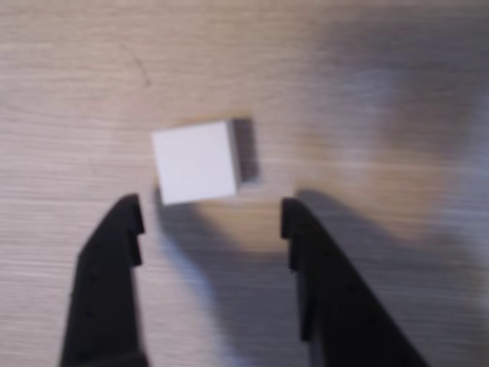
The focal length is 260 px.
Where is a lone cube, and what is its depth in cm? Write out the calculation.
Location: (195, 161)
Edges: (191, 125), (202, 200)
Size in pixels = sqrt((202 - 191)^2 + (200 - 125)^2) = 76 px
True size ≈ 3.3 cm
Distance = focal length * true size / size in pixels = 260 * 3.3 / 76 = 11.3 cm
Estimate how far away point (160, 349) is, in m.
0.142
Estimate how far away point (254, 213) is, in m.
0.139
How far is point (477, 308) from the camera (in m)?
0.130
